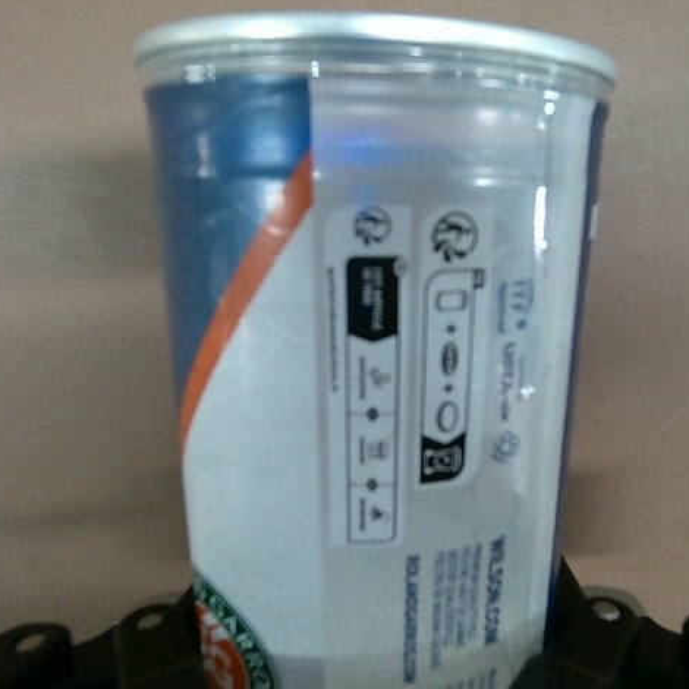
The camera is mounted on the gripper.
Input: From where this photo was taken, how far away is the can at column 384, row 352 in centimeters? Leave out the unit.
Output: 8.0
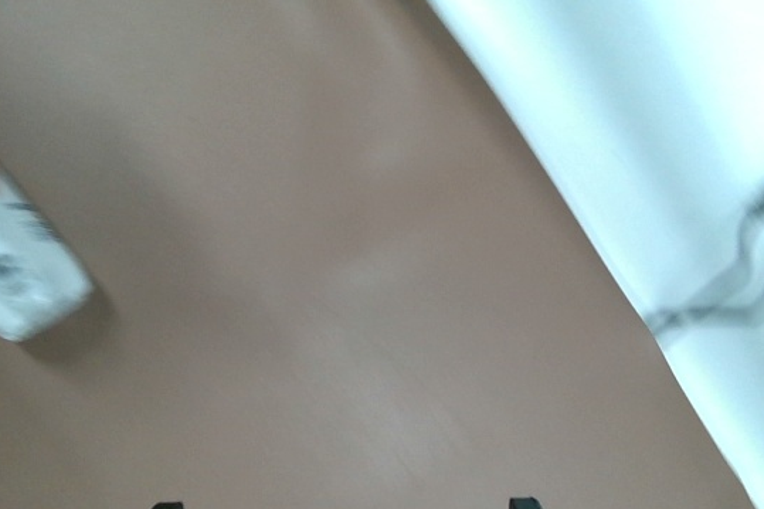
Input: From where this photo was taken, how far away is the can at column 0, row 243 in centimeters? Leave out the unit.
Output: 39.5
